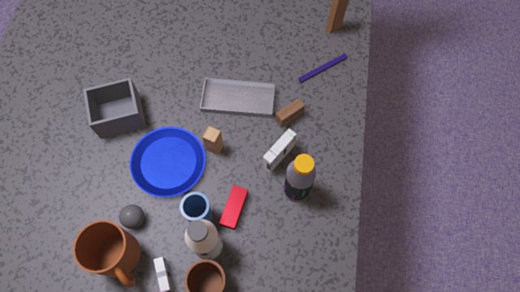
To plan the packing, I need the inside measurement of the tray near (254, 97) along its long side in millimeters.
roughly 138 millimetres

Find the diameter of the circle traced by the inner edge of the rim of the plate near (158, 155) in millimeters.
roughly 136 millimetres

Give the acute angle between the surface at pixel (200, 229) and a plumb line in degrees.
roughly 90 degrees

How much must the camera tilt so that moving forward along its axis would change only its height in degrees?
roughly 22 degrees

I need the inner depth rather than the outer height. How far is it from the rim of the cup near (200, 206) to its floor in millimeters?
roughly 72 millimetres

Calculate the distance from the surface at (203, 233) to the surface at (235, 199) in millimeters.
roughly 155 millimetres

